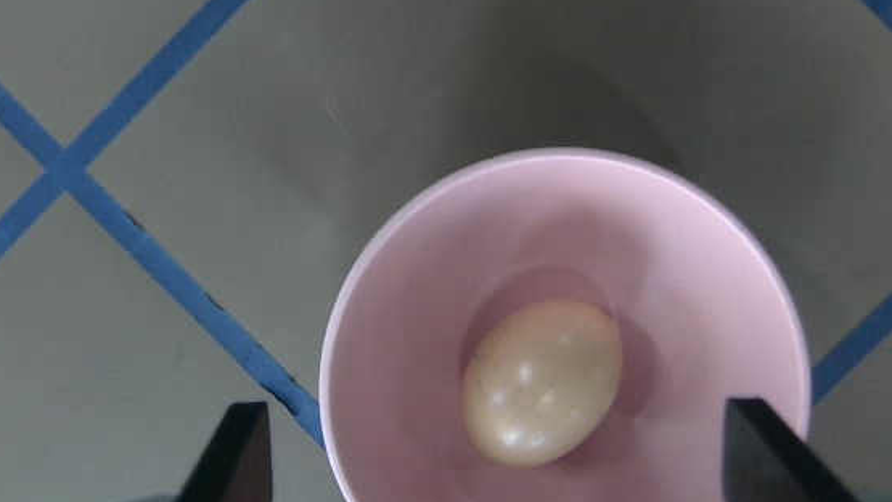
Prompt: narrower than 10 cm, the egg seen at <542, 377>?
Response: Yes.

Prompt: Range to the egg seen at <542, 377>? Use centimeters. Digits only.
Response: 22.6

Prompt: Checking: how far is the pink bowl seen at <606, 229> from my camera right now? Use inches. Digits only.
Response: 9.4

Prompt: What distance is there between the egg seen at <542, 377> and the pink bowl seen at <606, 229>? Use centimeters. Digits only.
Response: 5.1

